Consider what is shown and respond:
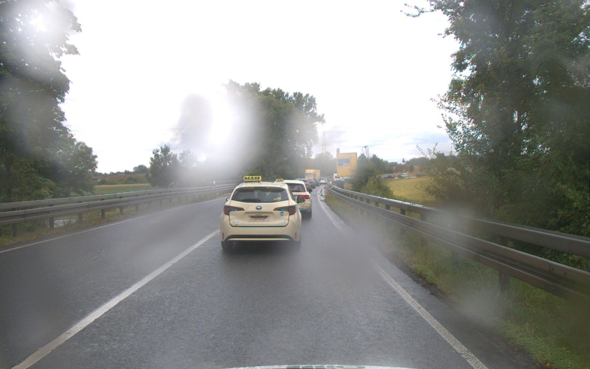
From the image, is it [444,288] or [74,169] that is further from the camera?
[74,169]

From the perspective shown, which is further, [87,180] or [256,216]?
[87,180]

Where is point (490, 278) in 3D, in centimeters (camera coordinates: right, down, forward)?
(294, 142, 764)

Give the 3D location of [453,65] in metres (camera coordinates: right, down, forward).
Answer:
(5.28, -3.78, 17.05)

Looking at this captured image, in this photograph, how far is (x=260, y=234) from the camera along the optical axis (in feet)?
33.1

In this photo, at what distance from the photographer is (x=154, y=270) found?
335 inches

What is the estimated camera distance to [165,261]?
943cm

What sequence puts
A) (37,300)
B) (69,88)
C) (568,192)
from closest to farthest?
(37,300), (568,192), (69,88)

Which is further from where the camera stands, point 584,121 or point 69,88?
point 69,88

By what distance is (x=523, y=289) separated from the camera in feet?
22.0

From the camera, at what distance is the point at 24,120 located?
1565 centimetres

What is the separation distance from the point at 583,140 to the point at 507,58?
4.66 meters

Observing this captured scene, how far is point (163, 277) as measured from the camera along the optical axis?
26.0ft

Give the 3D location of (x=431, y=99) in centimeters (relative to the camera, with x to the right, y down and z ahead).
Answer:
(372, -222, 1406)

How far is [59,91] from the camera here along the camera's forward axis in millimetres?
17417

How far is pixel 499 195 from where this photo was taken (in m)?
11.6

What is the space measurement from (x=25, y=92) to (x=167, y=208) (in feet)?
33.4

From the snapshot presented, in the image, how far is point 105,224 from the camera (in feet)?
55.6

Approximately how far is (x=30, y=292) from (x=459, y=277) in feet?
19.7

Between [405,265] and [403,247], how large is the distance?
1700mm

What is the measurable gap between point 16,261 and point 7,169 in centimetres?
1255

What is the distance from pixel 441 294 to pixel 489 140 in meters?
6.76

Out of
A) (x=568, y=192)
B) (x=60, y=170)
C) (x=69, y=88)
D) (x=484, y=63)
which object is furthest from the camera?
(x=60, y=170)
